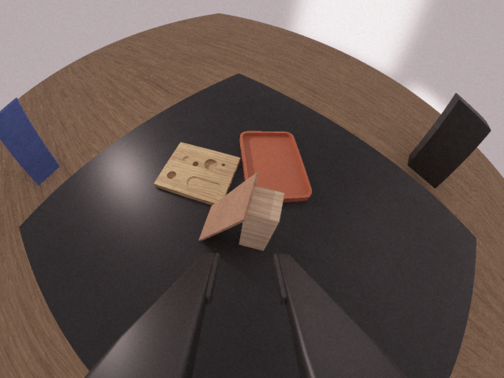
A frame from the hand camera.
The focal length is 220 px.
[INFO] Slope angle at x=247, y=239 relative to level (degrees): 90
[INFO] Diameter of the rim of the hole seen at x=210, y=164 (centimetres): 3.4
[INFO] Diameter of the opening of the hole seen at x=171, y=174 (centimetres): 2.4
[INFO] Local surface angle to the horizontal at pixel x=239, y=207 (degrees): 62
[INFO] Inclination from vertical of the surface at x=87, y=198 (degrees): 90
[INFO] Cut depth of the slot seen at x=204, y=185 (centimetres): 0.3
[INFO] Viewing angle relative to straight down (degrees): 34
